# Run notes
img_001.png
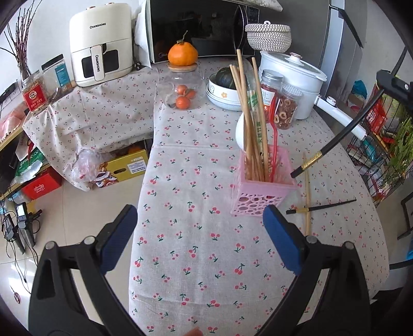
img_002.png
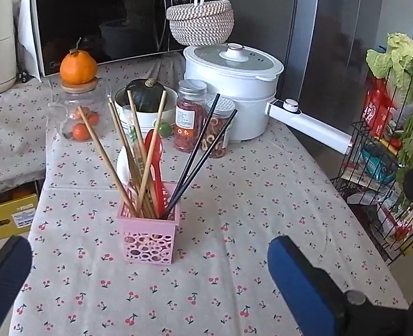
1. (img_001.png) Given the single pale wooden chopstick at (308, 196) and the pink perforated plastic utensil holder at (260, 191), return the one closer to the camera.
pink perforated plastic utensil holder
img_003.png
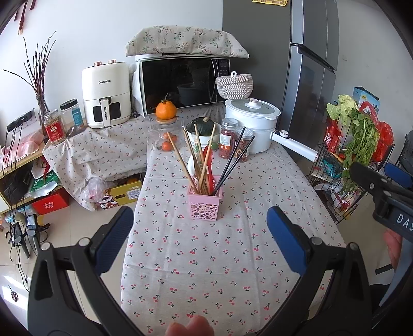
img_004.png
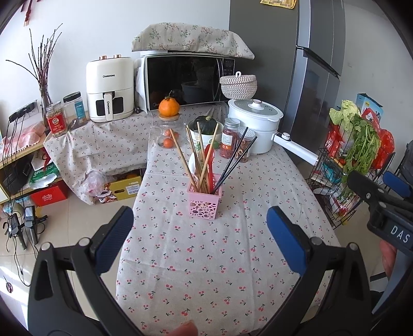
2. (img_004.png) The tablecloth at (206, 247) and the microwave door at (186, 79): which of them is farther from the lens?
microwave door
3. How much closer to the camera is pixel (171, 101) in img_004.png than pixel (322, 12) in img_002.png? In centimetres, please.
11.5
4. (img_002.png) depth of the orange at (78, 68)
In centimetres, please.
49.7
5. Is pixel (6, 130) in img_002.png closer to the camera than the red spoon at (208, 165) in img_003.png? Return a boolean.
False
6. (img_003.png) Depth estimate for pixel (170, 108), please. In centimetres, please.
55.7
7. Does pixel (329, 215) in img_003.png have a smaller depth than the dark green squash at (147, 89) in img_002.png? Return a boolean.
True
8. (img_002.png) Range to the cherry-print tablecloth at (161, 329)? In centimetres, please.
30.7
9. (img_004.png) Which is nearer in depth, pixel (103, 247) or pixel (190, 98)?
pixel (103, 247)
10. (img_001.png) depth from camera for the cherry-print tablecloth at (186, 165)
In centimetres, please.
31.2
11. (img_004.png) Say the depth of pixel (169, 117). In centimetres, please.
57.8
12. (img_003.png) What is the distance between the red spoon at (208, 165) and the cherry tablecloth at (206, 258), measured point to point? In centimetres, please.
21.9
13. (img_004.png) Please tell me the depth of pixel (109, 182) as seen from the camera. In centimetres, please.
69.0
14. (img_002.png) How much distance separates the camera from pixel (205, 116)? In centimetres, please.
56.8
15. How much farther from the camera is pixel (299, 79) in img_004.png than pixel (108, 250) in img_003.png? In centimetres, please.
50.2
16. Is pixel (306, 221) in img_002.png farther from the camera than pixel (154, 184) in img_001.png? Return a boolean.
True
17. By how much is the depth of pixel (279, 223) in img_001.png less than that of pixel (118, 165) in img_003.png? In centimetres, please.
61.6
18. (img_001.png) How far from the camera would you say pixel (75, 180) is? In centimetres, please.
42.0
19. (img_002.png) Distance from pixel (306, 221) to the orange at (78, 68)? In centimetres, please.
53.0
